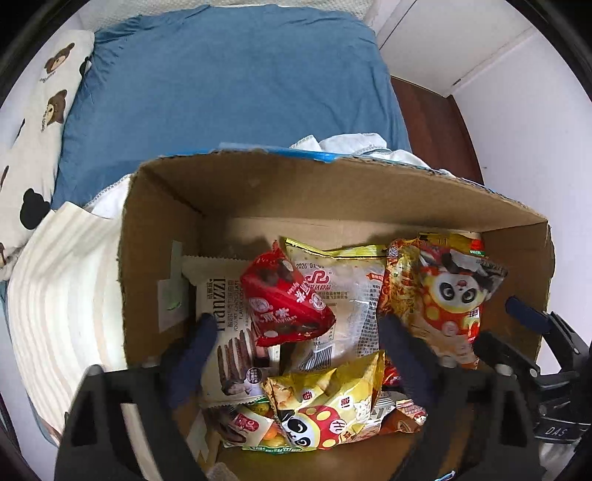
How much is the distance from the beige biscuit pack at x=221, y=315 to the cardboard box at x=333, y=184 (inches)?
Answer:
3.9 inches
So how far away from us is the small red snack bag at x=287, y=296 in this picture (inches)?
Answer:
4.4 inches
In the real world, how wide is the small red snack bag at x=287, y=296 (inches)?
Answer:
1.5 inches
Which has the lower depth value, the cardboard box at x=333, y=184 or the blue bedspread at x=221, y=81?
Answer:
the cardboard box
